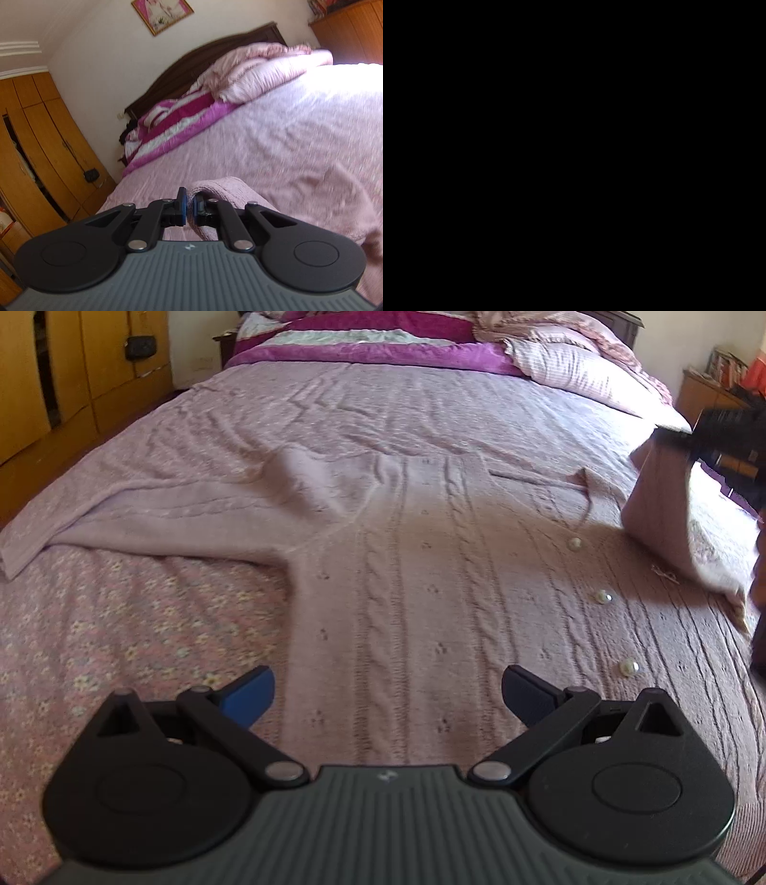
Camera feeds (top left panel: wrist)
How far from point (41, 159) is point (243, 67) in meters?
2.32

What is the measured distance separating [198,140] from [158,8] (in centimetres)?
184.3

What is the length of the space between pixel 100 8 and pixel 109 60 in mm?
884

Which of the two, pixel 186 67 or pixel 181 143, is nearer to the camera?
pixel 181 143

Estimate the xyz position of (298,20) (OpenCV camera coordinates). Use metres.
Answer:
(1.328, -1.583, 1.442)

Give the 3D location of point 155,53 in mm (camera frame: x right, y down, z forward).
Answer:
(-421, -1151, 1892)

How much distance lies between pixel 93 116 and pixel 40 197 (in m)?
1.41

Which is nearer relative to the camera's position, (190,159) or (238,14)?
(190,159)

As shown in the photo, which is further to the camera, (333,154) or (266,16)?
(266,16)

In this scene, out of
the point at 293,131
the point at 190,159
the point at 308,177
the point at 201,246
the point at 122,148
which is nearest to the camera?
the point at 201,246

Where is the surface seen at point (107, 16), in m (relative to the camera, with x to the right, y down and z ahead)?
(-1.134, -1.815, 1.718)

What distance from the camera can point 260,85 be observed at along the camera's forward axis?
3.355ft

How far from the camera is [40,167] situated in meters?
1.55

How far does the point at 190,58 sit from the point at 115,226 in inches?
80.48

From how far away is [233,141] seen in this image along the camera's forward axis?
26.45 inches

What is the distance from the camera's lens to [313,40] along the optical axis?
59.15 inches

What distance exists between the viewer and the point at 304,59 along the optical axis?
930mm

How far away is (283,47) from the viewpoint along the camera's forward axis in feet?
3.37

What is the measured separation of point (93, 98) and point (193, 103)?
157.3cm

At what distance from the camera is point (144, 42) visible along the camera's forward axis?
1847 mm

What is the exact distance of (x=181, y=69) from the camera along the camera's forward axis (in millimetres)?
1878

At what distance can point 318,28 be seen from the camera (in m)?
1.29

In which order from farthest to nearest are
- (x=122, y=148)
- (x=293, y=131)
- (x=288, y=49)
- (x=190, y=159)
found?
(x=122, y=148) → (x=288, y=49) → (x=190, y=159) → (x=293, y=131)
